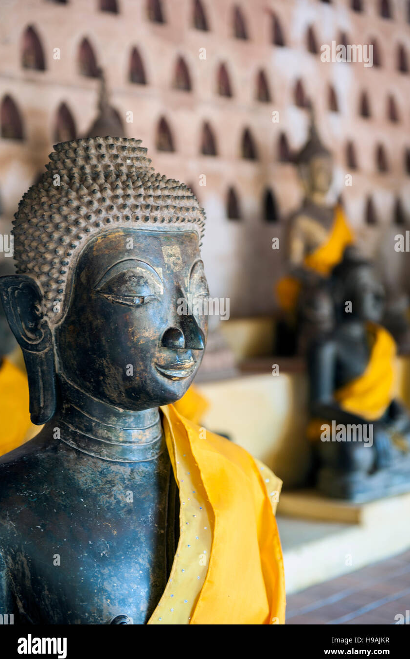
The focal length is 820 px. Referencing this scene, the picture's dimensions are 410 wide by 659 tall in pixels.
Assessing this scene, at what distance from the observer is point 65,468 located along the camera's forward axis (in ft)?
4.77

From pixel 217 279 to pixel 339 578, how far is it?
3.24 metres

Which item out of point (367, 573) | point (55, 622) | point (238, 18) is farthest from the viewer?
point (238, 18)

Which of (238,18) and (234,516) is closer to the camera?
(234,516)

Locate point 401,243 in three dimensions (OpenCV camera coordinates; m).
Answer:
(1.93, -0.84, 8.04)

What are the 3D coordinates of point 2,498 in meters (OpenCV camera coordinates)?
(-0.35, 0.29, 1.40)

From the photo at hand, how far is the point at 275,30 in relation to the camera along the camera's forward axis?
699cm

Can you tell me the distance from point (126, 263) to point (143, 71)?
499 centimetres

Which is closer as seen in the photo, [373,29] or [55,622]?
[55,622]

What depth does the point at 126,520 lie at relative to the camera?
144 centimetres

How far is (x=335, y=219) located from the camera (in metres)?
6.20

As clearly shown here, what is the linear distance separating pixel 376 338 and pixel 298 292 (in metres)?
1.08

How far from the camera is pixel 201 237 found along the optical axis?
164 cm

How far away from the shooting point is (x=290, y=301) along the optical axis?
560 cm

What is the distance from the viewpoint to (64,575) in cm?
137

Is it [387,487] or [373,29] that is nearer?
[387,487]

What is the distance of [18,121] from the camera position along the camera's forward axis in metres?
5.38

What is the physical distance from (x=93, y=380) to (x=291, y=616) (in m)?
2.00

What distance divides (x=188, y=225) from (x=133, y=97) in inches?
184

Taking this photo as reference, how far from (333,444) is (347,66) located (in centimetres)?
459

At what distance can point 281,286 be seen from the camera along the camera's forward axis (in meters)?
5.59

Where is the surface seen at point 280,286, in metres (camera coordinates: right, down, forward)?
(0.52, -0.29, 5.59)

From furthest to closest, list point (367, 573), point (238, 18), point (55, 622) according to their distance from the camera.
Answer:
point (238, 18) > point (367, 573) > point (55, 622)
